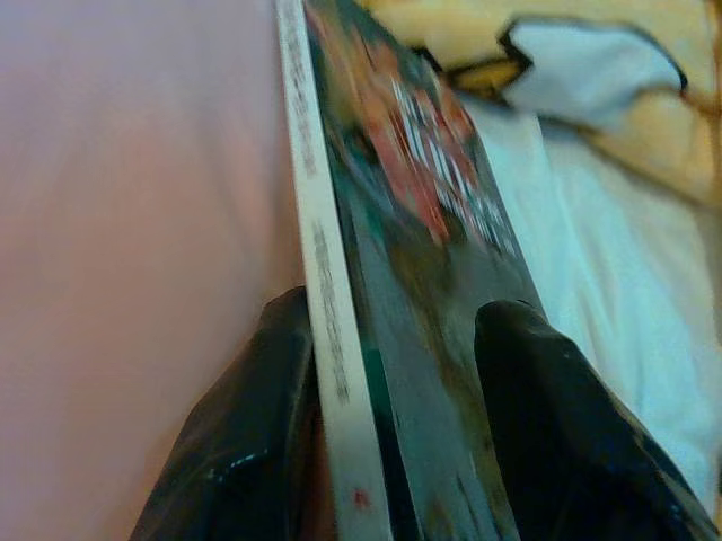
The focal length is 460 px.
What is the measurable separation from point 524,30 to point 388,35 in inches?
4.40

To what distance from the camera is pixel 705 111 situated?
252 mm

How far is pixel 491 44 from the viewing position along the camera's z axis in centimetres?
26.3

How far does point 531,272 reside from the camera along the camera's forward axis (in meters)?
0.234

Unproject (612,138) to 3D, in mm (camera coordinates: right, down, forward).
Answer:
(146, -80, 266)

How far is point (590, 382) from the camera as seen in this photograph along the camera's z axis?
6.7 centimetres

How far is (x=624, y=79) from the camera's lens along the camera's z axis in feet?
0.836

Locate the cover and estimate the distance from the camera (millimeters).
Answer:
(429, 338), 106 millimeters

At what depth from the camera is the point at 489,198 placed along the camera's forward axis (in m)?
0.219

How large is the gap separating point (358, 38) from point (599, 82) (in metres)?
0.166

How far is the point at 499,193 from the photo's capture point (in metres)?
0.237

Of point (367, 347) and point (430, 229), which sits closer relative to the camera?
point (367, 347)

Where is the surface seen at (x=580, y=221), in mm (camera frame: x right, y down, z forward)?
(124, -30, 259)

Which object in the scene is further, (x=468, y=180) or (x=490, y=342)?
(x=468, y=180)

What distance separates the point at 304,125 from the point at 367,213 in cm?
2.5

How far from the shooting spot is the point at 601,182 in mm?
276

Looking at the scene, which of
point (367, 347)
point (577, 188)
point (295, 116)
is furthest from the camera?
point (577, 188)

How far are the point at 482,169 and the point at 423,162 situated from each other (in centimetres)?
7.7
